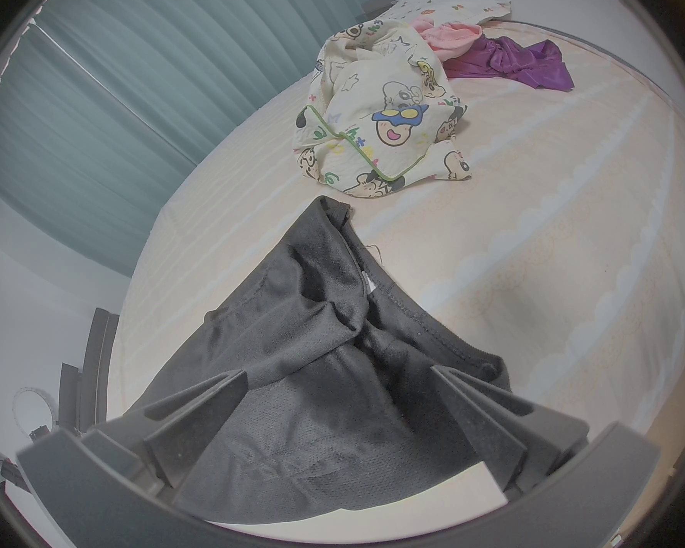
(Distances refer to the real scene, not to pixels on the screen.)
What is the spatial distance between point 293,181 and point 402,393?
26.5 cm

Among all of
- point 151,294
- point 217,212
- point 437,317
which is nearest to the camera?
point 437,317

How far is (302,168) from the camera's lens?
0.191 metres

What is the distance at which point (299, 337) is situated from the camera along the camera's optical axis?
124 mm

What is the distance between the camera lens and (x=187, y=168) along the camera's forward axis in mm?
1143

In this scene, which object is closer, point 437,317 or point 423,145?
point 437,317

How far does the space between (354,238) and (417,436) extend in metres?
0.140

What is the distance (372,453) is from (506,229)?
158 millimetres

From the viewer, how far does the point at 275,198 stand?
0.836 ft

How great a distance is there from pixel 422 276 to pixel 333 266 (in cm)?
6.4

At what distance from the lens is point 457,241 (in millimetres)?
128

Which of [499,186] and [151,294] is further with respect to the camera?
[151,294]

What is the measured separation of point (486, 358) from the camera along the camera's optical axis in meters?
0.089

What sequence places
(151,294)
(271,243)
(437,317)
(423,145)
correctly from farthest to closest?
(151,294) → (271,243) → (423,145) → (437,317)

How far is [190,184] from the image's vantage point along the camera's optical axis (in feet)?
2.382

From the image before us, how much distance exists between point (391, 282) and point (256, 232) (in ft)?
0.618

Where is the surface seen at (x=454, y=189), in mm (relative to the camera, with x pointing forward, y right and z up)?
(144, 91, 68)

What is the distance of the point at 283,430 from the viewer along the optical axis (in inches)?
4.00

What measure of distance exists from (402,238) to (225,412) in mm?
151

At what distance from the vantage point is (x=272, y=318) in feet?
0.492

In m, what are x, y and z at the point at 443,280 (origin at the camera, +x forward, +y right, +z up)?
(0.122, 0.065, -0.004)

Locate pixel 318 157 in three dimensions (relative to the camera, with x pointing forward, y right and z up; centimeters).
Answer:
(16.9, -2.1, 10.8)

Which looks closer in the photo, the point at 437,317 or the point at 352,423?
the point at 352,423
